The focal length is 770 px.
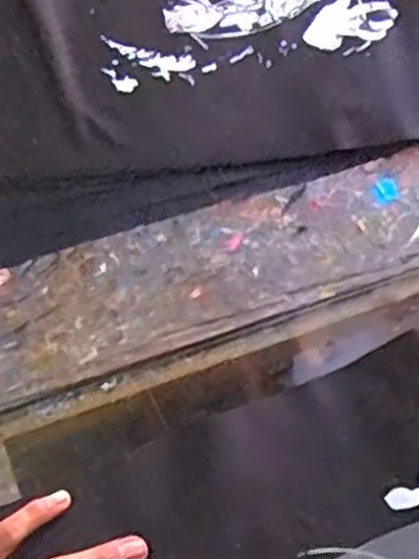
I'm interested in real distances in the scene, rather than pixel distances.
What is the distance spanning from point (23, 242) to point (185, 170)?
0.131 meters

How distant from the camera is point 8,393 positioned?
48.8 centimetres

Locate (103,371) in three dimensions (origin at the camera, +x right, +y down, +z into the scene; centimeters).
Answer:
(-6.9, 5.9, 50.0)

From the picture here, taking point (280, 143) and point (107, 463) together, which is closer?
point (107, 463)

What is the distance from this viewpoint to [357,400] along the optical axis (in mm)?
492

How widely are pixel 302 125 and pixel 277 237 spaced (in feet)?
0.355

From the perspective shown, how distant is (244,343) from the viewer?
0.514 m

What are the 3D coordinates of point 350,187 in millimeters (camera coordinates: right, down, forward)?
(107, -70, 580)

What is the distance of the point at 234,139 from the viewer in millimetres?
590

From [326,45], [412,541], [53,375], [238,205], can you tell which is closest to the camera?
[412,541]

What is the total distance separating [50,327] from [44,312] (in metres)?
0.013

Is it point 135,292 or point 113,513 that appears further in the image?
point 135,292

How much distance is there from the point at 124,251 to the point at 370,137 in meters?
0.217

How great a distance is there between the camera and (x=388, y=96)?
2.017 feet

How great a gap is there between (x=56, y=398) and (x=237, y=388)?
0.116 m

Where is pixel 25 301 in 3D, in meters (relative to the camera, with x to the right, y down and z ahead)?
(-0.126, 0.015, 0.526)

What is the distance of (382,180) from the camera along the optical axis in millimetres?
584

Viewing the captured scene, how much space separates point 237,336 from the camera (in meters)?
0.515

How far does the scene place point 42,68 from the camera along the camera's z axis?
0.620 m

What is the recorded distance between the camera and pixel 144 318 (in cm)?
51.4

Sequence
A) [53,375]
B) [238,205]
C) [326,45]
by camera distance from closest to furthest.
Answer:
[53,375] < [238,205] < [326,45]

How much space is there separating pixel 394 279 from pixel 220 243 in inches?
4.96

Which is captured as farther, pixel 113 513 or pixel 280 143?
pixel 280 143
